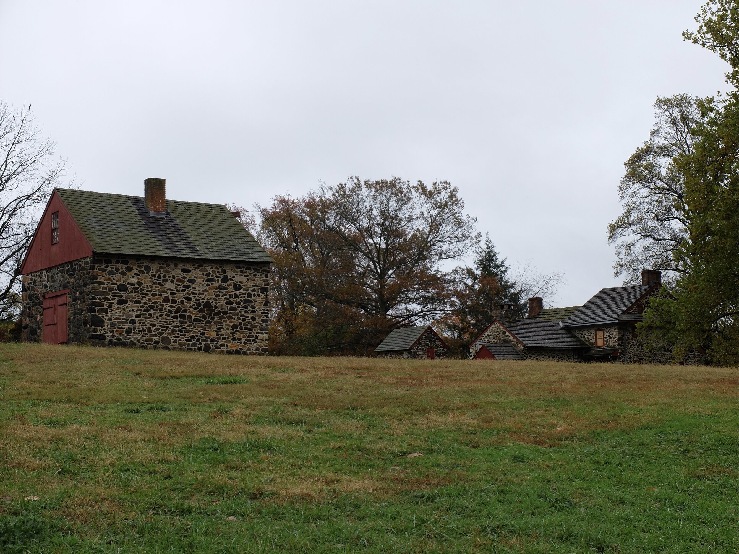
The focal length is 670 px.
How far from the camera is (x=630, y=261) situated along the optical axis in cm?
3916

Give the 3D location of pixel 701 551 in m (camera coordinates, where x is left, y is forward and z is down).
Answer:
(-2.99, 6.07, 2.47)

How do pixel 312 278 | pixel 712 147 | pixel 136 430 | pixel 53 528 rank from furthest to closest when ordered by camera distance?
pixel 312 278 > pixel 712 147 > pixel 136 430 > pixel 53 528

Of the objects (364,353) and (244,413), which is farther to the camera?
(364,353)

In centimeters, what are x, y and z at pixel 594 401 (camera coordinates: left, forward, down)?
(-448, 1339, 248)

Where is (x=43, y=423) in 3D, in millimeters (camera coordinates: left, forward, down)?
(4662, 9641, 2102)

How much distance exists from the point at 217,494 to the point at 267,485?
59 cm

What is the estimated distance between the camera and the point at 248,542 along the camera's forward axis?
19.0 feet

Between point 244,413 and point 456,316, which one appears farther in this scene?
point 456,316

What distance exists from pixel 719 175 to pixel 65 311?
23.1 metres

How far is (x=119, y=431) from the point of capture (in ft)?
30.7

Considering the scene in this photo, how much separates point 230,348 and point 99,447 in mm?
17995

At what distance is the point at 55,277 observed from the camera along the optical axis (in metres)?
26.2

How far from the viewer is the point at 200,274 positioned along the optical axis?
26.0 meters

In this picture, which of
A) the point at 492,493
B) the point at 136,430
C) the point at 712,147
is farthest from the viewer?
the point at 712,147

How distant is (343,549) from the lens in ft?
18.9

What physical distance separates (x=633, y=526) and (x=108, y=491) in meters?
5.23

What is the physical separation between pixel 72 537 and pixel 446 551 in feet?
10.4

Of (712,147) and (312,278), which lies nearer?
(712,147)

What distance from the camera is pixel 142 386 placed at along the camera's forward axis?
13852mm

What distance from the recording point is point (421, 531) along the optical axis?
6254mm

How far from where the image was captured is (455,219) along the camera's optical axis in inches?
1944

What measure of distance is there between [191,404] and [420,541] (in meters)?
7.00
